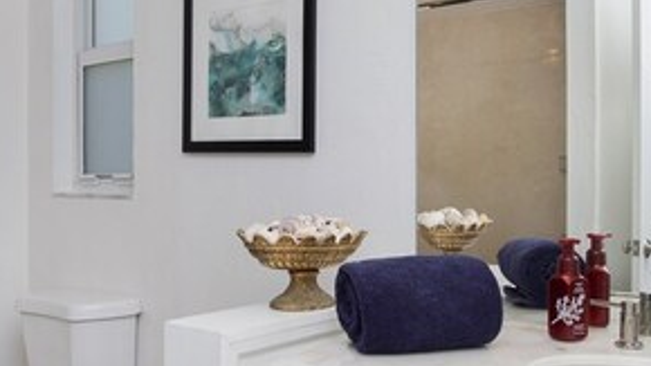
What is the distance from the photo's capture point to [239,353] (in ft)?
5.13

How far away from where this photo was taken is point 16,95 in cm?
290

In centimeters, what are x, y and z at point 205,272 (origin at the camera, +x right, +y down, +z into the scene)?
(-36, 27, 228)

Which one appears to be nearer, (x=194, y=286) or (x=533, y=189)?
(x=533, y=189)

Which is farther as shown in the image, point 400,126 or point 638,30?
point 400,126

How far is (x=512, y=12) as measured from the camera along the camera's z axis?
5.68 feet

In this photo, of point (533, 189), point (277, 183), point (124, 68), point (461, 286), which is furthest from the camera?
point (124, 68)

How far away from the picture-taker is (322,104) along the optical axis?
6.54 ft

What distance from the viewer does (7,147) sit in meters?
2.88

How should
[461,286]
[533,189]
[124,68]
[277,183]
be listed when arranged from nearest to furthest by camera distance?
[461,286]
[533,189]
[277,183]
[124,68]

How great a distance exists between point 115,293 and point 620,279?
5.48 feet

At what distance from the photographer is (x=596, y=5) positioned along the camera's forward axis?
1.62 metres

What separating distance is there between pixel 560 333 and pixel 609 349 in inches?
3.9

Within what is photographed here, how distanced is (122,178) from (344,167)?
1.09m

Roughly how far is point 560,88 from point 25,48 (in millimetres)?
2114

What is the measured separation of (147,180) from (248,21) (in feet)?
2.13

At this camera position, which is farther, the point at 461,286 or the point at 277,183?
the point at 277,183

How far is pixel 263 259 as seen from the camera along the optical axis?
5.58ft

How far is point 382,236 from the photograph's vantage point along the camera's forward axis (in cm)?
187

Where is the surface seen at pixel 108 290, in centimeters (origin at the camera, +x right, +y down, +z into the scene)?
(-73, 37, 259)

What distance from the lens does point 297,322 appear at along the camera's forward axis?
1671 millimetres

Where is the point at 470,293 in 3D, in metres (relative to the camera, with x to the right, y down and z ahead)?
(0.28, 0.21, 1.42)

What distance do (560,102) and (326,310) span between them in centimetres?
72
